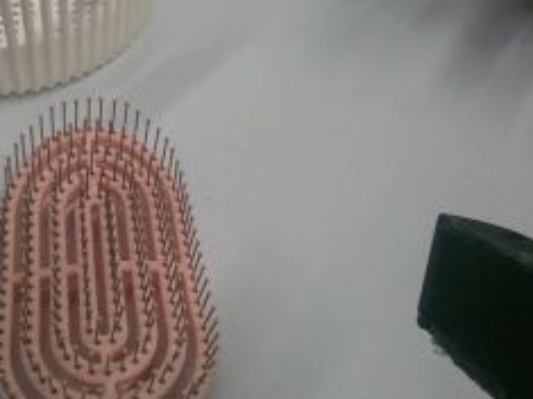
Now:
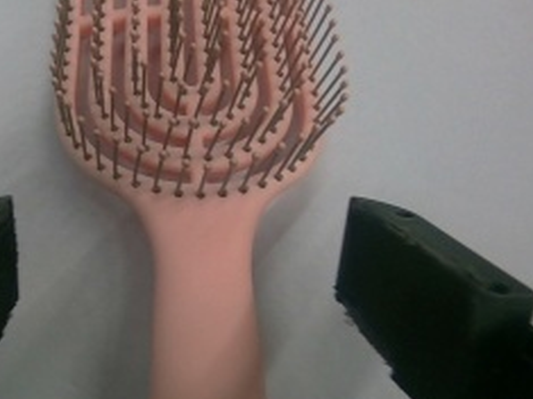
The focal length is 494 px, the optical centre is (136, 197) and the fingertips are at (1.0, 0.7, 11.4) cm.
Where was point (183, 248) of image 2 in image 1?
out of view
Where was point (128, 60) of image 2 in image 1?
[52, 315]
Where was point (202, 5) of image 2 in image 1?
[110, 262]
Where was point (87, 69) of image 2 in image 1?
[19, 324]
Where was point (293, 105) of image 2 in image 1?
[186, 343]
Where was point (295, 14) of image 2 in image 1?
[184, 260]
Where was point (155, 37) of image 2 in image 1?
[73, 292]
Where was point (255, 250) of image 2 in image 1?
out of view
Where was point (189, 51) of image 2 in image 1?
[101, 303]
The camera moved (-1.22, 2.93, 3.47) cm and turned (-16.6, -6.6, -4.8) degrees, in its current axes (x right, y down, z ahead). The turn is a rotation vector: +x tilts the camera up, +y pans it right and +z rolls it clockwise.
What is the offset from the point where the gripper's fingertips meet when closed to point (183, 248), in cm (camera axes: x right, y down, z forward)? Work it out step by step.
In image 1: out of view, so can't triangulate
Depth by eye: about 10.5 cm
Right of the camera = (x - centre x) * depth / focal length = (183 - 136) * 10.5 / 494 = 1.0 cm
Down from the camera = (y - centre y) * depth / focal length = (248 - 197) * 10.5 / 494 = 1.1 cm
Offset = (right, down, depth) - fingertips = (1.0, 1.1, 10.5) - (1.0, 0.7, 11.4) = (0.0, 0.4, -0.9) cm
Between the fingers? yes
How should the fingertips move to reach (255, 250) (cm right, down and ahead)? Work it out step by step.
In image 1: out of view, so can't triangulate
Depth by eye: about 12.7 cm
Right of the camera = (x - centre x) * depth / focal length = (255 - 136) * 12.7 / 494 = 3.1 cm
Down from the camera = (y - centre y) * depth / focal length = (250 - 197) * 12.7 / 494 = 1.4 cm
Offset = (right, down, depth) - fingertips = (3.1, 1.4, 12.7) - (1.0, 0.7, 11.4) = (2.1, 0.7, 1.3) cm
Between the fingers? maybe
